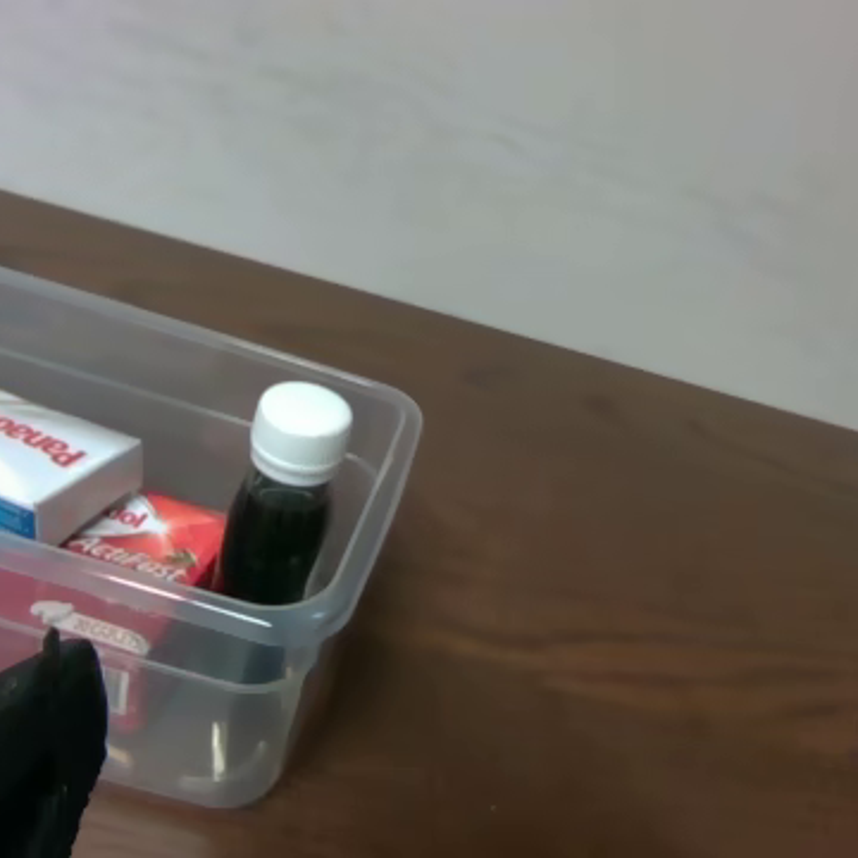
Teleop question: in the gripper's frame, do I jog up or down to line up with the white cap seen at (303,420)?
Move down.
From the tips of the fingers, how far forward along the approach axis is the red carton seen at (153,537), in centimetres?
16.5 centimetres forward.
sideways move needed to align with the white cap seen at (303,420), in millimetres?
Looks like 55 millimetres left.
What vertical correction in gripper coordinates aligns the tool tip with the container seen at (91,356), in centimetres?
Move 2.9 centimetres down.
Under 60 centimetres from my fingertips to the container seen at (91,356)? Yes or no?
yes
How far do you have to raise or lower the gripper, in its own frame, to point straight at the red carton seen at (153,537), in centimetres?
Move the gripper 8.2 centimetres down.
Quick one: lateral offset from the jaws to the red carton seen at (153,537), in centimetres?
Around 12.1 centimetres left.
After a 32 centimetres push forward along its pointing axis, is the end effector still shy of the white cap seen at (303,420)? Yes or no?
no
